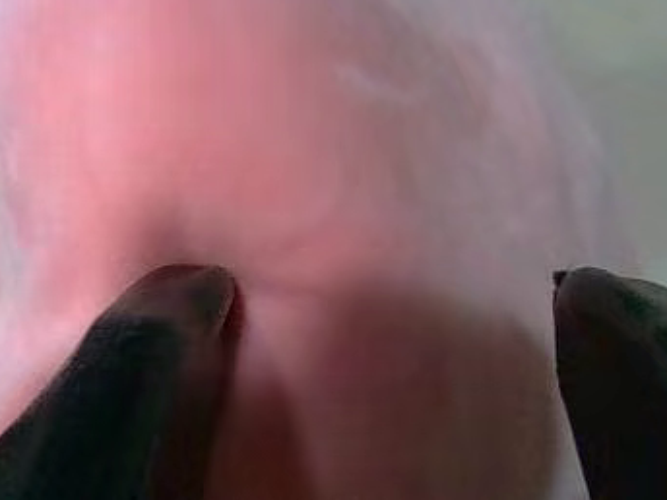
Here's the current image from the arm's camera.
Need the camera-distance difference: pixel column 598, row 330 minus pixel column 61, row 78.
-0.9 inches
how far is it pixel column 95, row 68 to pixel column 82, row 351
2.0 inches
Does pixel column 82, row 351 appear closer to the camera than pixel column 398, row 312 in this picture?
Yes
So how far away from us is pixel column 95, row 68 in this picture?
4.4 inches
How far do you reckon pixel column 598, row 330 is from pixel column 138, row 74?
2.7 inches
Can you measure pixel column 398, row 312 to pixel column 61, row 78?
2.3 inches
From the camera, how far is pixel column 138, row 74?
4.3 inches
